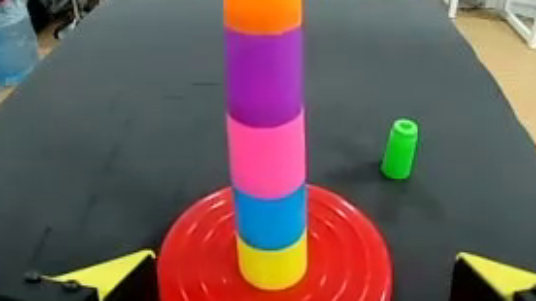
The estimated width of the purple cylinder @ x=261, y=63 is 34 mm.
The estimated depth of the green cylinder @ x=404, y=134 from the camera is 350 mm.
